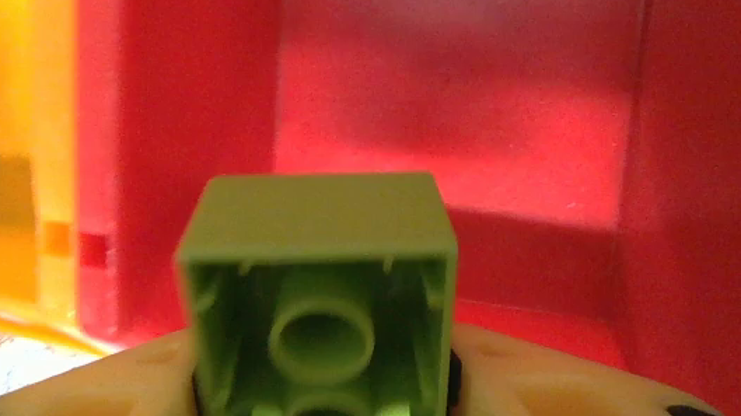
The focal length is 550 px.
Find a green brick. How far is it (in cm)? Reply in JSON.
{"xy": [320, 278], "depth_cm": 7.0}
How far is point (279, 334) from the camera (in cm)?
7.0
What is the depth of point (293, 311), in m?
0.068
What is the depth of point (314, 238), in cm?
6.6
